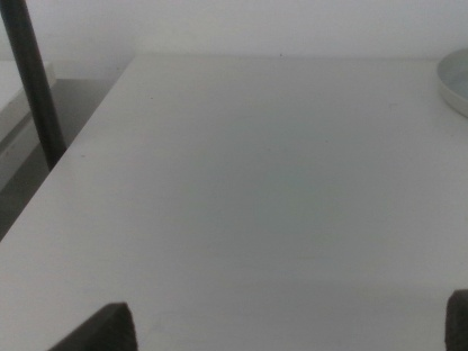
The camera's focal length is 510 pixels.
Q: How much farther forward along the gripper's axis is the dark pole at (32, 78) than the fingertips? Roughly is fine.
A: 12 in
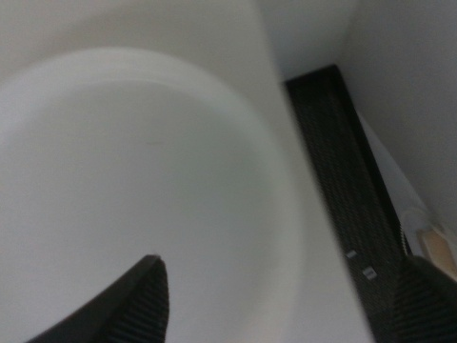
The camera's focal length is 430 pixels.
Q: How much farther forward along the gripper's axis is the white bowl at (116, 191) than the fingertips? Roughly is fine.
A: 4 in
